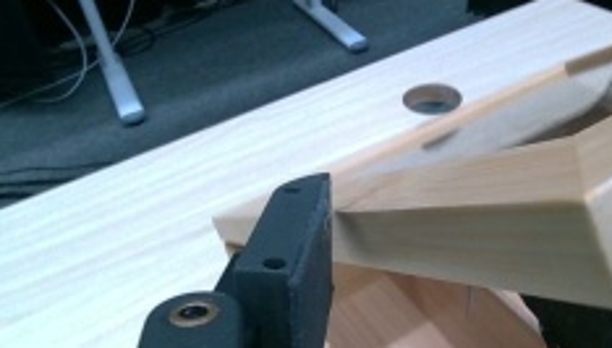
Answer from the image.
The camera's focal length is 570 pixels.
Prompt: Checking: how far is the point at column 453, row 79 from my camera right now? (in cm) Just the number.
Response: 50.1

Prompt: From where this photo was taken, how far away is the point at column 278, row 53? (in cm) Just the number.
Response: 208.3

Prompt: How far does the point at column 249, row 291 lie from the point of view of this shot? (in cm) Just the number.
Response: 7.8

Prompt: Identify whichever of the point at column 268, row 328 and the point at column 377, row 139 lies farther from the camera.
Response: point at column 377, row 139

